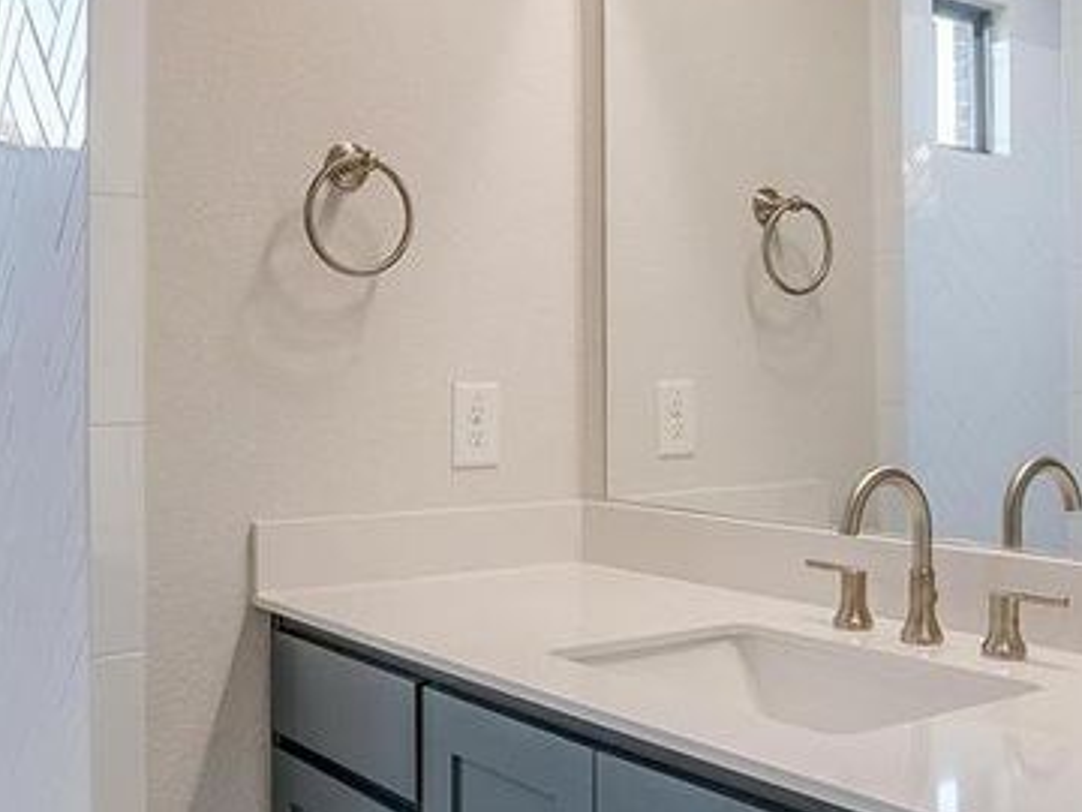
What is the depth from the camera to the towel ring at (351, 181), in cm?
194.0
